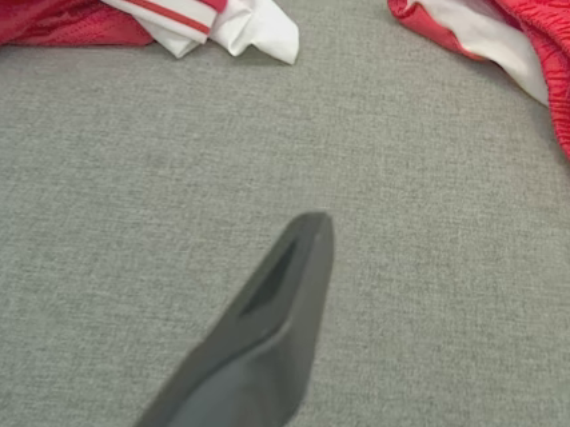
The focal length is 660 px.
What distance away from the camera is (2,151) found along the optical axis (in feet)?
0.897

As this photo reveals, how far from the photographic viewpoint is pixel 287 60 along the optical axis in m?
0.304

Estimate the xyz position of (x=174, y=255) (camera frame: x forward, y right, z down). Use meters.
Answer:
(0.236, -0.036, 0.014)

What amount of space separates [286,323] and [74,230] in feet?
0.571

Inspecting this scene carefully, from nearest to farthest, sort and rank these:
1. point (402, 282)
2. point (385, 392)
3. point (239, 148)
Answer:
point (385, 392) → point (402, 282) → point (239, 148)

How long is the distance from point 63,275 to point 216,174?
63mm

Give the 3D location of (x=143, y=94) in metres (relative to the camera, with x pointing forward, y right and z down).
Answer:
(0.293, -0.057, -0.050)

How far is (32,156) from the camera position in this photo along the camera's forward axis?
270 millimetres

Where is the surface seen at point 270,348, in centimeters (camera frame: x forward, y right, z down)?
(8.3, -0.1, 1.7)

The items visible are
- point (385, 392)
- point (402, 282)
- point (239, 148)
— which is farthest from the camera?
point (239, 148)

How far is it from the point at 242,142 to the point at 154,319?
0.271ft

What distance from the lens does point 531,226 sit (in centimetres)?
23.6

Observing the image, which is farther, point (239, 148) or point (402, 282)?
point (239, 148)

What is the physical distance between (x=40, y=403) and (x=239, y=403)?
0.149m

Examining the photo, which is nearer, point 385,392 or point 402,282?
point 385,392

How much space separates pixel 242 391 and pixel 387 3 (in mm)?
289

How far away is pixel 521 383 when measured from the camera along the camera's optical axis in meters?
0.199

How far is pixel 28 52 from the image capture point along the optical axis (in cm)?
31.9

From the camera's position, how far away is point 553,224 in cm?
23.6

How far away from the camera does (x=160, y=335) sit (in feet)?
0.715

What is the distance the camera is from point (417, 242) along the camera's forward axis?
234 mm

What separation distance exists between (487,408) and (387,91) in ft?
0.497
